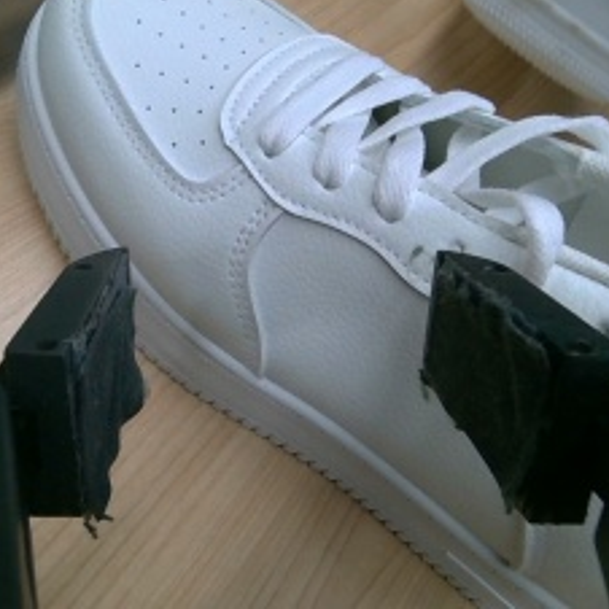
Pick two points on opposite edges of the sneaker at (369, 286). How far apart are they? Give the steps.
Actual size ≈ 10.8 cm
Endpoints: (261, 433), (495, 117)
Apparent size = √((495 − 261)² + (433 − 117)²) = 393 px
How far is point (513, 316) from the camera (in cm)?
7.9
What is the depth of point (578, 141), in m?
0.138
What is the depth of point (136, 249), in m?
0.158
